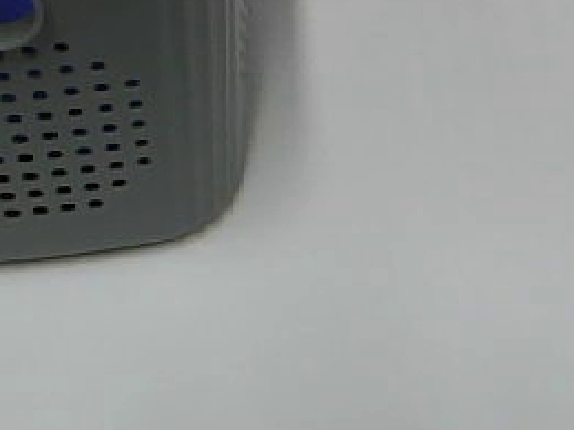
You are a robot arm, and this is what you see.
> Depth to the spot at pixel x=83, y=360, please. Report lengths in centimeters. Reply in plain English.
The z-distance from the camera to the spot at pixel x=83, y=360 is 41.8 cm.
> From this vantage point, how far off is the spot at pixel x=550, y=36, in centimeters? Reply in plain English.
The estimated depth of the spot at pixel x=550, y=36 from the camera is 53.0 cm.
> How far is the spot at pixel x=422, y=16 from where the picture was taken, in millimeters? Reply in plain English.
From where the picture was taken, the spot at pixel x=422, y=16 is about 541 mm away.
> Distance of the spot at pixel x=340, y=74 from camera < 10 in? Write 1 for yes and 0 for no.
0
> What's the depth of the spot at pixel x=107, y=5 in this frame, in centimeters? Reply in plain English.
The spot at pixel x=107, y=5 has a depth from the camera of 34.1 cm.
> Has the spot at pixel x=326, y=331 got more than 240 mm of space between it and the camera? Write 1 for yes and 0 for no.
1
